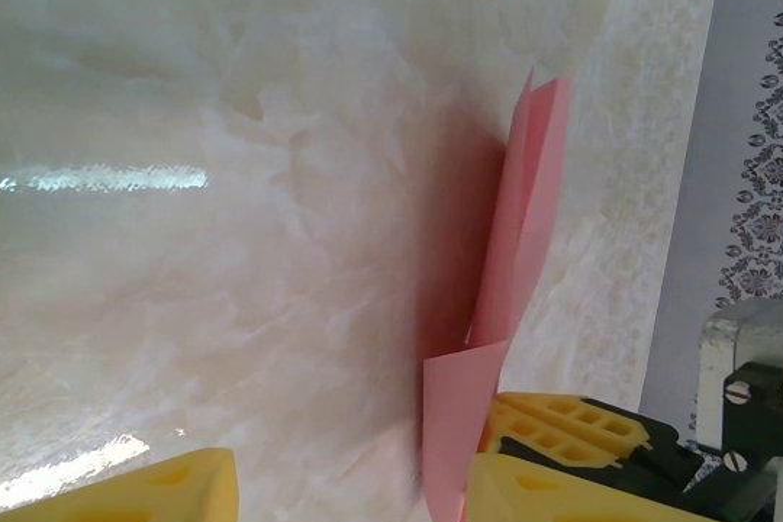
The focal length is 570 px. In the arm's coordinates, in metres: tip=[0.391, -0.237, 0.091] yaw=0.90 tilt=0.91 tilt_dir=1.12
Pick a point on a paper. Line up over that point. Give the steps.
Paper: pixel (525, 208)
Spot straight below the gripper: (116, 357)
Error right in the picture ≈ 0.137 m
Error up in the picture ≈ 0.023 m
Picture right, in the arm's axes = (cos(yaw), sin(yaw)) = (cos(0.90), sin(0.90)) = (0.622, 0.783)
Picture up, in the arm's axes = (-sin(yaw), cos(yaw)) = (-0.783, 0.622)
Move = error right × picture right + error up × picture up = 0.137 × (0.622, 0.783) + 0.023 × (-0.783, 0.622) = (0.067, 0.122) m
Target = tip + move = (0.391, -0.237) + (0.067, 0.122) = (0.458, -0.115) m
Length of the move = √(0.067² + 0.122²) = 0.139 m
Lined up already (within 0.02 m)? 0.139 ≥ 0.02, so no
